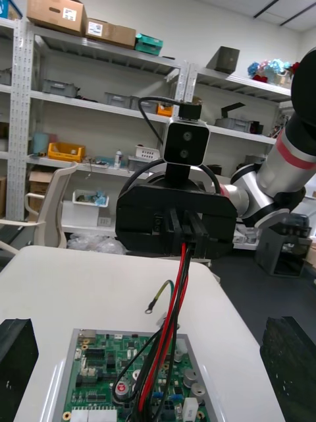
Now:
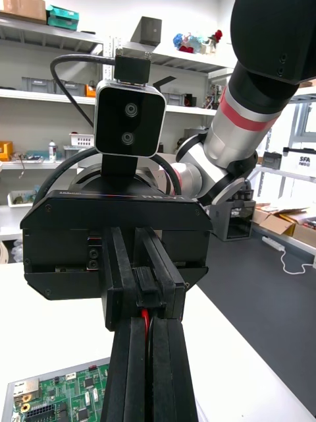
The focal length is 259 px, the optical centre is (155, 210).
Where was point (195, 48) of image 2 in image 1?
[269, 78]
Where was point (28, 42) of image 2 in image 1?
[114, 62]
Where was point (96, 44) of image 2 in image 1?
[173, 68]
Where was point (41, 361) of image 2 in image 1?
hidden
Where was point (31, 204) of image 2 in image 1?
[91, 203]
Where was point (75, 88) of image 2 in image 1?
[148, 105]
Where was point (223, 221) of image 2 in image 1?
[272, 254]
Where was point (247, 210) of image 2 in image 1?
[301, 247]
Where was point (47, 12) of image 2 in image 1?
[136, 39]
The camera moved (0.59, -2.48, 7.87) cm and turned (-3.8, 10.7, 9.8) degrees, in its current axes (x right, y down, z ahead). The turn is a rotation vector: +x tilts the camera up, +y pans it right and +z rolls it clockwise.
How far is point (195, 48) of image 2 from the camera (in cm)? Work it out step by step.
In image 1: (269, 78)
Lens distortion: small
Corrected for the turn = (269, 78) rotated by (3.8, -10.7, -9.8) degrees = (194, 50)
Disparity in y = 50 - 48 = 2 px, too small to triangulate
Depth ≈ 258.4 cm
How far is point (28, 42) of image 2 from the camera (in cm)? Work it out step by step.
In image 1: (114, 62)
Lens distortion: small
Corrected for the turn = (114, 62) rotated by (3.8, -10.7, -9.8) degrees = (30, 43)
Disparity in x = 30 - 28 = 2 px, too small to triangulate
Depth ≈ 223.3 cm
